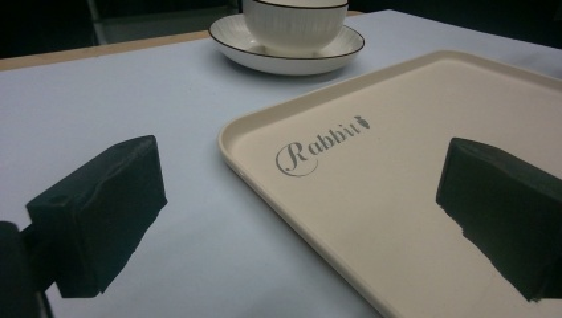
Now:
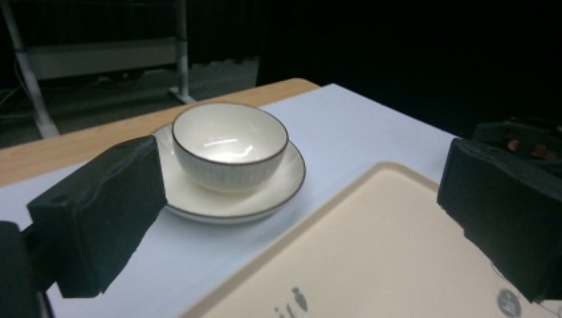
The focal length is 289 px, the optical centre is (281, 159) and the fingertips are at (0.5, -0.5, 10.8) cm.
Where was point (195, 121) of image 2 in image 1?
out of view
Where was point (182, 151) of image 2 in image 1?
[250, 2]
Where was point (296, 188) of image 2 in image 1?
[354, 49]
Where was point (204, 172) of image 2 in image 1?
[272, 20]
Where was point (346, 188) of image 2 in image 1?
[405, 62]
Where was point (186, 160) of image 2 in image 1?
[255, 13]
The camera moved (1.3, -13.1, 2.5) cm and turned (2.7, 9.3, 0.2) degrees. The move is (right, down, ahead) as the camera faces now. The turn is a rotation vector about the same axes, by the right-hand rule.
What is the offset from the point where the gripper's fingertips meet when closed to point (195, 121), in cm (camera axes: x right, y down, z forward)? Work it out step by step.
Match in image 1: out of view, so can't triangulate
Estimated depth ≈ 31.2 cm
Right of the camera = (x - centre x) · depth / focal length = (195 - 281) · 31.2 / 289 = -9.3 cm
Down from the camera = (y - centre y) · depth / focal length = (121 - 159) · 31.2 / 289 = -4.1 cm
Offset = (right, down, depth) - fingertips = (-9.3, -4.1, 31.2) - (0.5, -0.5, 10.8) = (-9.8, -3.6, 20.4) cm
Would closing now pinch that exact spot? no
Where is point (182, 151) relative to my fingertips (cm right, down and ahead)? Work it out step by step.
Match in image 1: (250, 2)
Lens distortion: small
Corrected for the turn = (250, 2) rotated by (-2.7, -9.3, -0.2) degrees = (202, 15)
Disparity in y = 15 - 151 = -136 px
Pixels from centre = 15 - 159 = -144 px
Depth = (focal length · move down - pixels from centre · move ahead) / disparity = (289 · (-13.1) - (-144) · 2.5) / (-136) = (-3785.9 - (-360)) / (-136) = -3425.9 / (-136) = 25.2 cm
Right of the camera = (x - centre x) · depth / focal length = (182 - 281) · 25.2 / 289 = -8.6 cm
Down from the camera = (y - centre y) · depth / focal length = (151 - 159) · 25.2 / 289 = -0.7 cm
Offset = (right, down, depth) - fingertips = (-8.6, -0.7, 25.2) - (0.5, -0.5, 10.8) = (-9.1, -0.2, 14.4) cm
Would closing now pinch that exact spot? no
